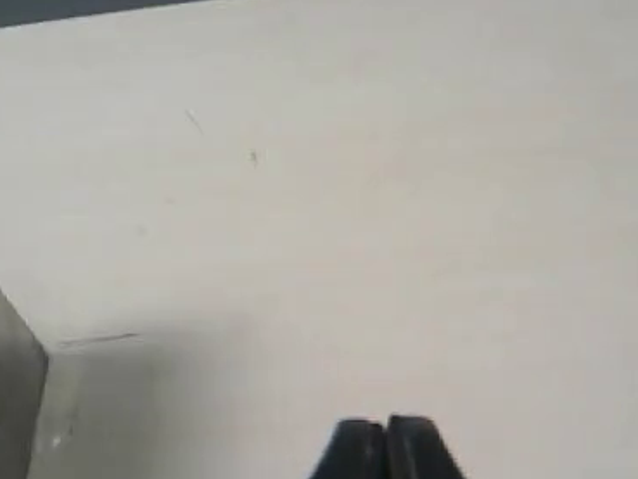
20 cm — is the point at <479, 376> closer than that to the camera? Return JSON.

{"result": false}

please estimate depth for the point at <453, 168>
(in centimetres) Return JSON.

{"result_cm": 50.9}

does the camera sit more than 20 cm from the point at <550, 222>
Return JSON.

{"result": true}

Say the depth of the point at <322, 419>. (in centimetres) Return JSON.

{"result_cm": 41.5}

